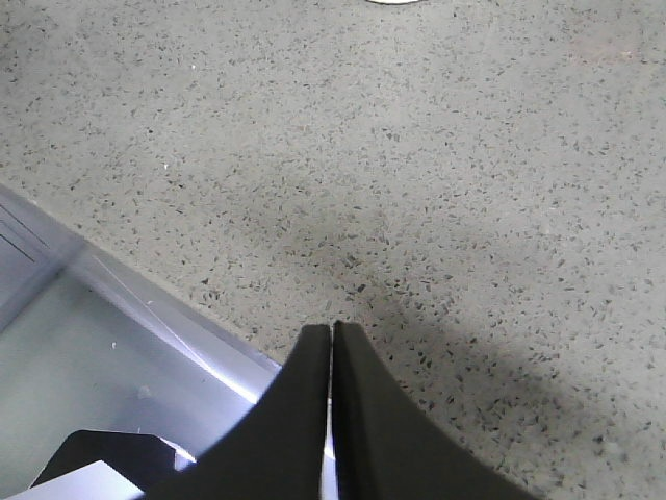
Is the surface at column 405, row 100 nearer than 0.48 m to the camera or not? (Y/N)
Y
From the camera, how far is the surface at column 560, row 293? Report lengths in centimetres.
20.5 cm
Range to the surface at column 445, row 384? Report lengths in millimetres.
191 mm
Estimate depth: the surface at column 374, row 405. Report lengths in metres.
0.079 m
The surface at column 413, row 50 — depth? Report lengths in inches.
10.9 in
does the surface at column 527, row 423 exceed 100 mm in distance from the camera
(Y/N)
Y
